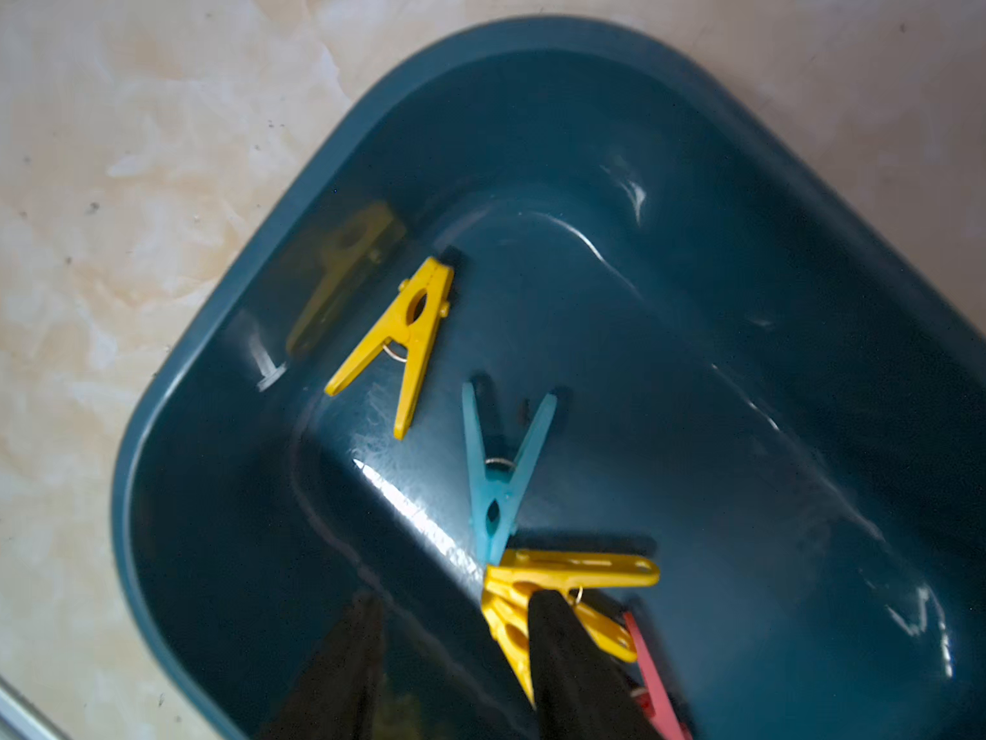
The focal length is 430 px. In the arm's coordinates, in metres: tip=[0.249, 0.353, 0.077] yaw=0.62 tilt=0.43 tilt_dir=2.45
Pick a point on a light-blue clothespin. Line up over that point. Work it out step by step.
Light-blue clothespin: at (498, 488)
Spot straight below the gripper: (467, 530)
Error right in the image ≈ 0.010 m
Error up in the image ≈ 0.015 m
Image right, in the arm's axes = (cos(yaw), sin(yaw)) = (cos(0.62), sin(0.62)) = (0.814, 0.581)
Image up, in the arm's axes = (-sin(yaw), cos(yaw)) = (-0.581, 0.814)
Move = error right × image right + error up × image up = 0.010 × (0.814, 0.581) + 0.015 × (-0.581, 0.814) = (-0.001, 0.018) m
New position = tip + move = (0.249, 0.353) + (-0.001, 0.018) = (0.248, 0.371) m
Distance to move = √((-0.001)² + 0.018²) = 0.018 m
Lined up before the move (within 0.02 m)? 0.018 < 0.02, so yes
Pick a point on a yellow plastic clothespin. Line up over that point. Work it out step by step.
Yellow plastic clothespin: at (529, 571)
Spot straight below the gripper: (467, 530)
Error right in the image ≈ 0.021 m
Error up in the image ≈ -0.012 m
Image right, in the arm's axes = (cos(yaw), sin(yaw)) = (cos(0.62), sin(0.62)) = (0.814, 0.581)
Image up, in the arm's axes = (-sin(yaw), cos(yaw)) = (-0.581, 0.814)
Move = error right × image right + error up × image up = 0.021 × (0.814, 0.581) + (-0.012) × (-0.581, 0.814) = (0.024, 0.002) m
New position = tip + move = (0.249, 0.353) + (0.024, 0.002) = (0.273, 0.355) m
Distance to move = √(0.024² + 0.002²) = 0.024 m
Lined up before the move (within 0.02 m)? 0.024 ≥ 0.02, so no
